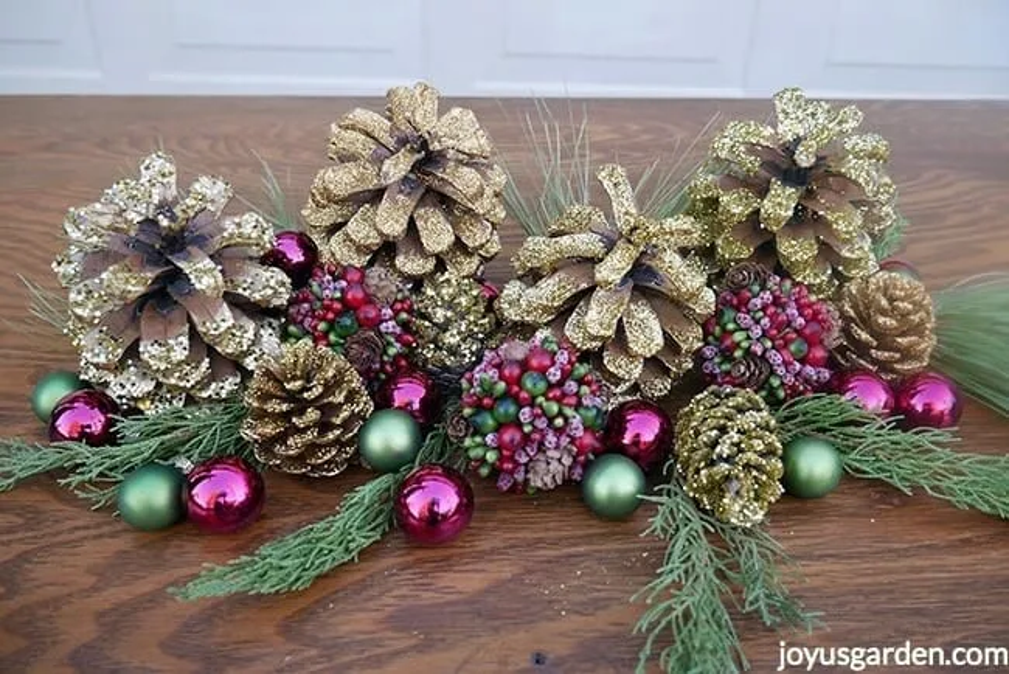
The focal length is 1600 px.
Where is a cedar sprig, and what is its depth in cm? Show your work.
Location: (318, 538)
Opposite edges: (185, 600), (461, 454)
Apparent span = √((461 − 185)² + (600 − 454)²) = 312 px
Physical span ≈ 11.1 cm
Distance = focal length × physical span / apparent span = 1600 × 11.1 / 312 = 56.9 cm
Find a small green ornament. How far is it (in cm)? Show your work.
Location: (152, 497)
Opposite edges: (123, 517), (183, 475)
Apparent span = √((183 − 123)² + (517 − 475)²) = 73 px
Physical span ≈ 2.7 cm
Distance = focal length × physical span / apparent span = 1600 × 2.7 / 73 = 59.2 cm
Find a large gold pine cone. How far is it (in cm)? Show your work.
Location: (306, 410)
Opposite edges: (295, 474), (317, 347)
Apparent span = √((317 − 295)² + (474 − 347)²) = 129 px
Physical span ≈ 4.7 cm
Distance = focal length × physical span / apparent span = 1600 × 4.7 / 129 = 58.3 cm
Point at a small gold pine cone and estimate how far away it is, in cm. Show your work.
Location: (730, 454)
Opposite edges: (714, 387), (745, 525)
Apparent span = √((745 − 714)² + (525 − 387)²) = 141 px
Physical span ≈ 5.1 cm
Distance = focal length × physical span / apparent span = 1600 × 5.1 / 141 = 57.9 cm
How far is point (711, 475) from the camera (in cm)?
56.9
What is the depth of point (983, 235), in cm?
78.1
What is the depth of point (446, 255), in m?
0.627
